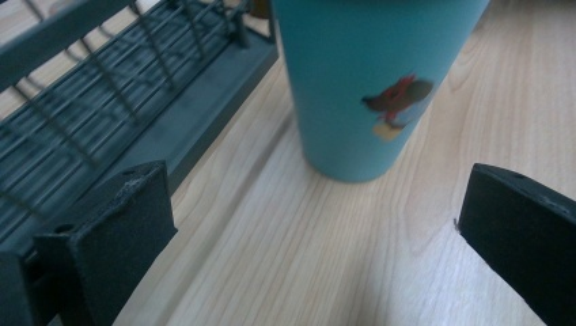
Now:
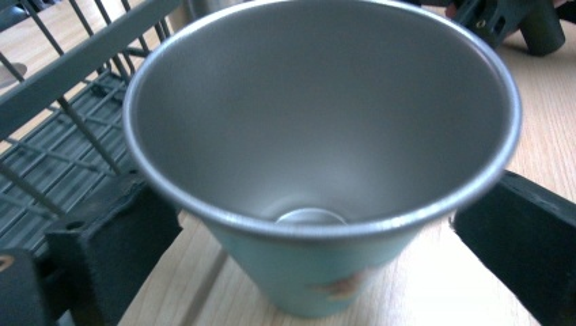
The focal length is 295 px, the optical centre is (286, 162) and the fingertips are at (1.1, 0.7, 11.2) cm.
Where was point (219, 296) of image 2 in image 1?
[274, 166]
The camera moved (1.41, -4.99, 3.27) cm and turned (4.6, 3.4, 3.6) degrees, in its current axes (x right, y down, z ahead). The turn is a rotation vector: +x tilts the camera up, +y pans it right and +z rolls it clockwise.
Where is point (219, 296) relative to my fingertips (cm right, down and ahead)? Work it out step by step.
In image 1: (274, 166)
Lens distortion: small
With the camera's turn undone = (274, 166) rotated by (-4.6, -3.4, -3.6) degrees = (257, 191)
Shift in y = 191 - 296 = -105 px
Pixels from centre = 191 - 162 = 29 px
Depth = (focal length * move down - pixels from centre * move ahead) / shift = (295 * (-4.99) - 29 * 3.27) / (-105) = (-1472.05 - 94.83) / (-105) = -1566.88 / (-105) = 14.9 cm
Right of the camera = (x - centre x) * depth / focal length = (219 - 286) * 14.9 / 295 = -3.4 cm
Down from the camera = (y - centre y) * depth / focal length = (296 - 162) * 14.9 / 295 = 6.8 cm
From the fingertips = (right, down, depth) - fingertips = (-3.4, 6.8, 14.9) - (1.1, 0.7, 11.2) = (-4.5, 6.1, 3.7) cm
Between the fingers? no
